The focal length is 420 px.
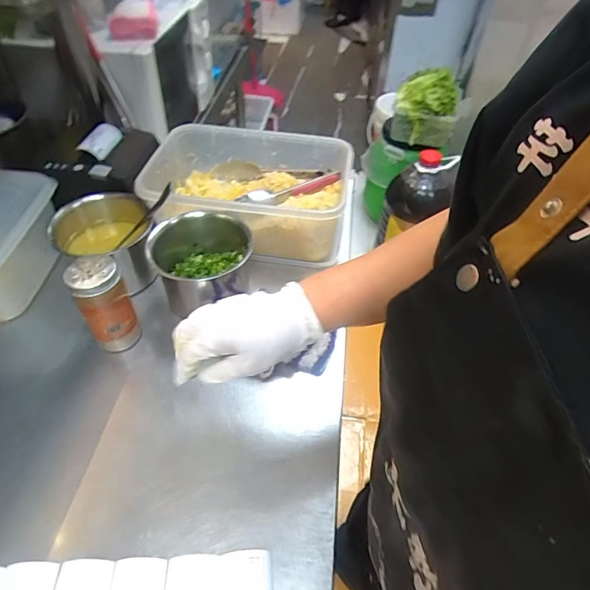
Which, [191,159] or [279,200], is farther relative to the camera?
[191,159]

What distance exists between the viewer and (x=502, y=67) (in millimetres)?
1544

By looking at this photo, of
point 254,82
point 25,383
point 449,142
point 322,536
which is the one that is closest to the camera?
point 322,536

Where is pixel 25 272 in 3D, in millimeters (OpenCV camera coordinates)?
(-385, -32, 598)

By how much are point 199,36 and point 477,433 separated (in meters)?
1.029

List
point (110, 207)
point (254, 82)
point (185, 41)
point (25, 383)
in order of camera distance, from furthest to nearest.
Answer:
1. point (254, 82)
2. point (185, 41)
3. point (110, 207)
4. point (25, 383)

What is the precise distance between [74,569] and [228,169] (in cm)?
60.4

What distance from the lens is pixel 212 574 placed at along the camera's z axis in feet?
1.250

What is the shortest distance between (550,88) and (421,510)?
208 mm

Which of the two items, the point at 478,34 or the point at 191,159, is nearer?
the point at 191,159

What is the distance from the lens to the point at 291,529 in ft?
1.363

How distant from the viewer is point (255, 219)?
1.976ft

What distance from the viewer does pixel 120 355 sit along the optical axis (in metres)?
0.553

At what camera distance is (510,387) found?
0.541ft

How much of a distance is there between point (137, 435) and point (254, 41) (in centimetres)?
247.6

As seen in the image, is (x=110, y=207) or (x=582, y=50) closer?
(x=582, y=50)

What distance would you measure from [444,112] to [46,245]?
1379 millimetres

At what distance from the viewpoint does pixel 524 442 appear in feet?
0.505

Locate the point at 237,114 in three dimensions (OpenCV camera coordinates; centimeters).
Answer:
(-30.6, -95.5, 221.9)

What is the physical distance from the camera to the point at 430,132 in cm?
156.6

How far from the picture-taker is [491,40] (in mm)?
1487

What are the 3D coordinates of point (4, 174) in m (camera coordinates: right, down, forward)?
(-0.438, -0.182, 0.634)

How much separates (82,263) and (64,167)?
245 mm
